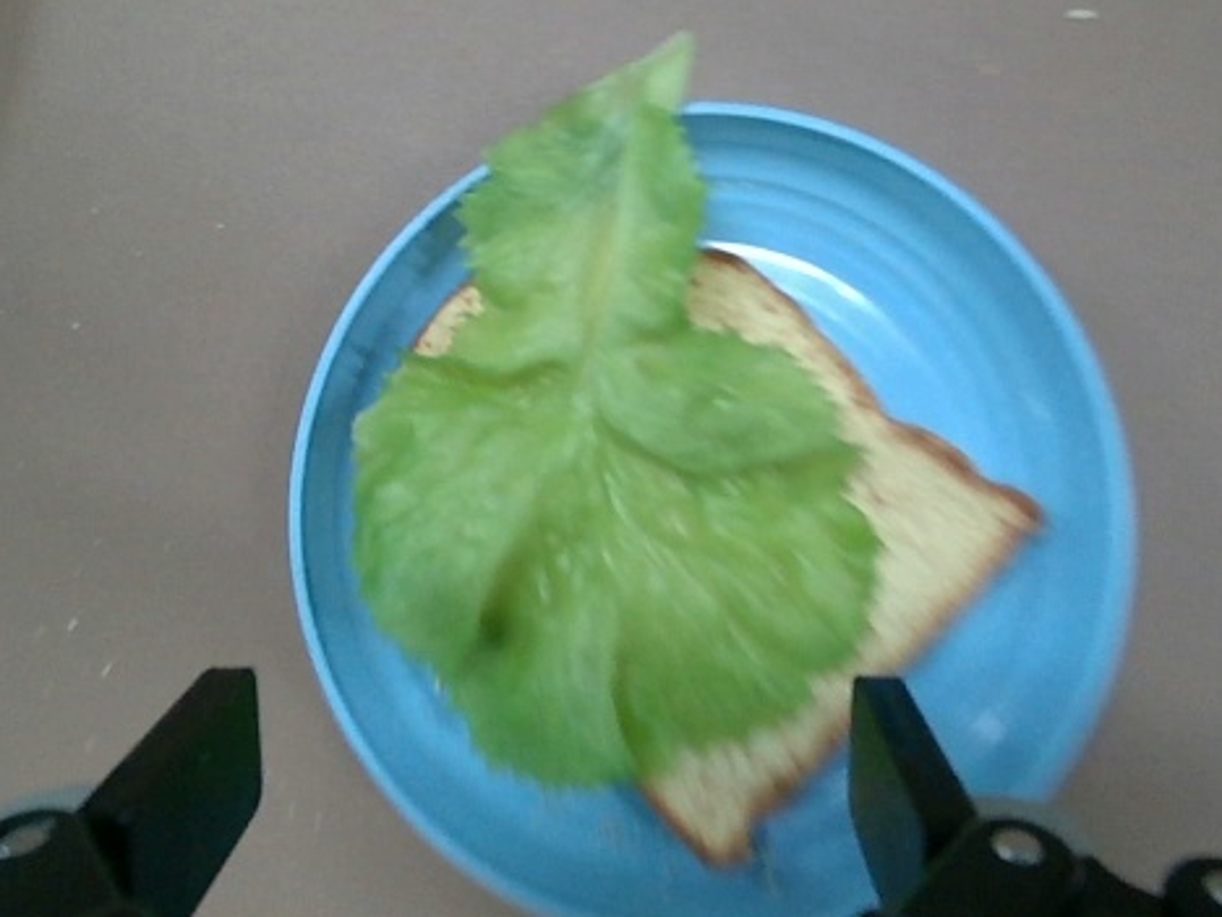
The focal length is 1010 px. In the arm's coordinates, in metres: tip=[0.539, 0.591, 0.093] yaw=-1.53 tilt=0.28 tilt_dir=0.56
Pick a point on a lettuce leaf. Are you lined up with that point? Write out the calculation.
Lettuce leaf: at (609, 536)
Where the gripper would land: (622, 631)
Gap right in the image ≈ -0.003 m
Gap up in the image ≈ 0.021 m
Image right, in the arm's axes = (cos(yaw), sin(yaw)) = (cos(-1.53), sin(-1.53)) = (0.041, -0.999)
Image up, in the arm's axes = (-sin(yaw), cos(yaw)) = (0.999, 0.041)
Move = gap right · image right + gap up · image up = -0.003 · (0.041, -0.999) + 0.021 · (0.999, 0.041) = (0.021, 0.004) m
New position = tip + move = (0.539, 0.591) + (0.021, 0.004) = (0.560, 0.595) m
Length of the move = √(0.021² + 0.004²) = 0.021 m
Lined up (within 0.02 m)? 0.021 ≥ 0.02, so no
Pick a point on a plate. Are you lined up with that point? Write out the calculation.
Plate: at (956, 327)
Where the gripper would land: (622, 631)
Gap right in the image ≈ 0.081 m
Gap up in the image ≈ 0.069 m
Image right, in the arm's axes = (cos(yaw), sin(yaw)) = (cos(-1.53), sin(-1.53)) = (0.041, -0.999)
Image up, in the arm's axes = (-sin(yaw), cos(yaw)) = (0.999, 0.041)
Move = gap right · image right + gap up · image up = 0.081 · (0.041, -0.999) + 0.069 · (0.999, 0.041) = (0.072, -0.078) m
New position = tip + move = (0.539, 0.591) + (0.072, -0.078) = (0.611, 0.513) m
Length of the move = √(0.072² + (-0.078)²) = 0.106 m
Lined up (within 0.02 m)? 0.106 ≥ 0.02, so no
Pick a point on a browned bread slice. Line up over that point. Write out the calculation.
Browned bread slice: at (951, 523)
Where the gripper would land: (622, 631)
Gap right in the image ≈ 0.076 m
Gap up in the image ≈ 0.022 m
Image right, in the arm's axes = (cos(yaw), sin(yaw)) = (cos(-1.53), sin(-1.53)) = (0.041, -0.999)
Image up, in the arm's axes = (-sin(yaw), cos(yaw)) = (0.999, 0.041)
Move = gap right · image right + gap up · image up = 0.076 · (0.041, -0.999) + 0.022 · (0.999, 0.041) = (0.025, -0.075) m
New position = tip + move = (0.539, 0.591) + (0.025, -0.075) = (0.564, 0.516) m
Length of the move = √(0.025² + (-0.075)²) = 0.079 m
Lined up before the move (within 0.02 m)? 0.079 ≥ 0.02, so no
